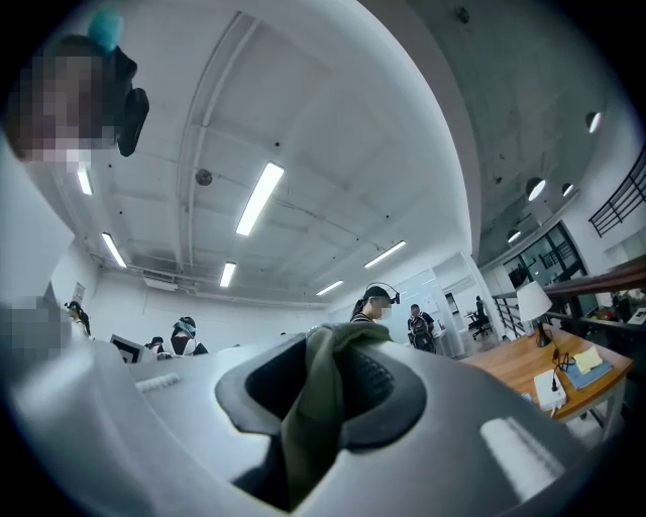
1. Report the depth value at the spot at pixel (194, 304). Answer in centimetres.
I'd estimate 351 centimetres.
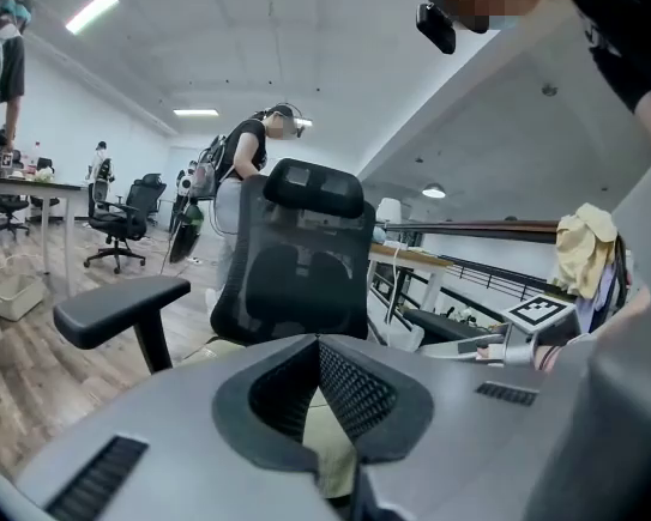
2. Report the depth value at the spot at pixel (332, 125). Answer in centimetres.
I'd estimate 382 centimetres.
